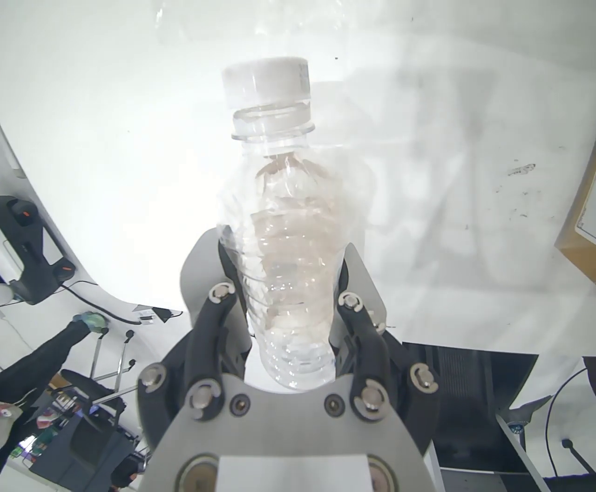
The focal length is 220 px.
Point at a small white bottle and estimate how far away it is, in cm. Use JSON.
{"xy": [282, 233], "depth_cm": 9.3}
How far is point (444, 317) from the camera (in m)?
0.17
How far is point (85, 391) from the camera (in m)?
1.38
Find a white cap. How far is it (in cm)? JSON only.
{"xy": [267, 81], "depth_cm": 7.6}
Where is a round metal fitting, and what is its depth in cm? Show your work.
Pixel: (220, 291)
Opposite edges: (209, 299), (232, 283)
Size in pixels = √((232 - 209)² + (299 - 283)²) = 28 px
Physical size ≈ 1.1 cm
Depth = focal length × physical size / size in pixels = 220 × 1.1 / 28 = 8.6 cm
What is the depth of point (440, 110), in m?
0.11
